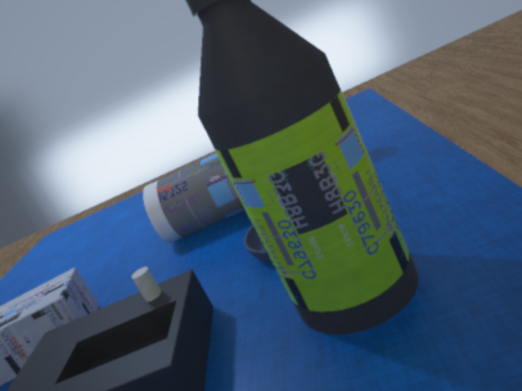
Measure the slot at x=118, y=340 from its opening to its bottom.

approximately 2 cm

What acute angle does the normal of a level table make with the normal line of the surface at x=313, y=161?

approximately 90 degrees

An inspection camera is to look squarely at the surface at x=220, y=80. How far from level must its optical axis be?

approximately 31 degrees

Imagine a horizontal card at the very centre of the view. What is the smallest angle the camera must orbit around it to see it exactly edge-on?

approximately 19 degrees

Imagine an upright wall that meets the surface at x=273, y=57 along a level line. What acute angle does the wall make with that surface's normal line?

approximately 59 degrees

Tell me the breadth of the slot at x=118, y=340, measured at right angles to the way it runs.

approximately 4 cm

